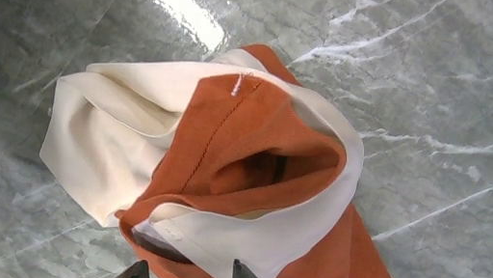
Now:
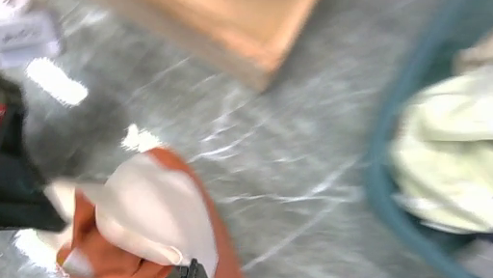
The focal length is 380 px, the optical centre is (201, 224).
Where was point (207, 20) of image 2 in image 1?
out of view
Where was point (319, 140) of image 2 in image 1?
out of view
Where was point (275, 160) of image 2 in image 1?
[454, 75]
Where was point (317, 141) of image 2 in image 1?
out of view
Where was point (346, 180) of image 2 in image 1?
out of view
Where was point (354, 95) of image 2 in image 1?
out of view
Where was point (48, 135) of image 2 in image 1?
out of view
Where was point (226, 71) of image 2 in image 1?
out of view
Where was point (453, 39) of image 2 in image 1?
out of view
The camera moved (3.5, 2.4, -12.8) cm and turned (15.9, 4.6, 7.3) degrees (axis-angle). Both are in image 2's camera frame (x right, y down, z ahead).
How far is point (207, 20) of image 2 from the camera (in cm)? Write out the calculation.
In image 1: out of view, so can't triangulate
Estimated depth ≈ 28.2 cm
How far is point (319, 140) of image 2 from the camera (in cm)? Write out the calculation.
In image 1: out of view, so can't triangulate
Estimated depth ≈ 33.9 cm
